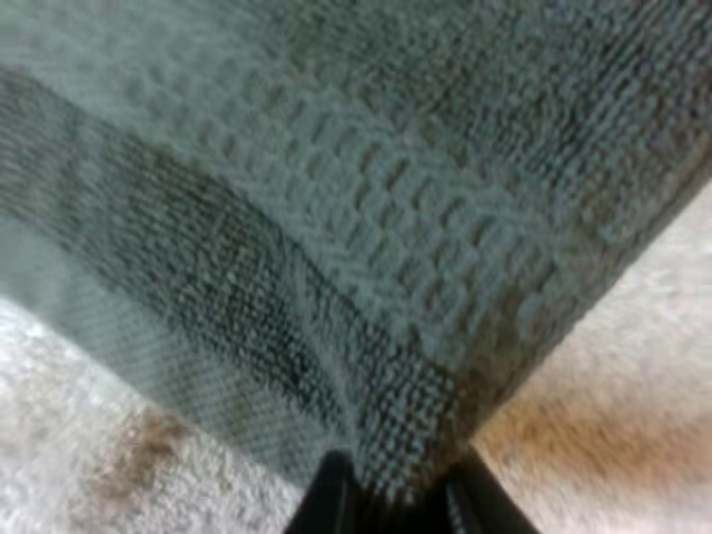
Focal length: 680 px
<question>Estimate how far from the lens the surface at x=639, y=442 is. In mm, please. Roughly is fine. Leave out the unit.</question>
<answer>145</answer>
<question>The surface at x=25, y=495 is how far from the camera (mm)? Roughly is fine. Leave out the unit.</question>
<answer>162</answer>
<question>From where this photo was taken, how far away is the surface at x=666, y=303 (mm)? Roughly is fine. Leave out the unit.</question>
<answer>137</answer>
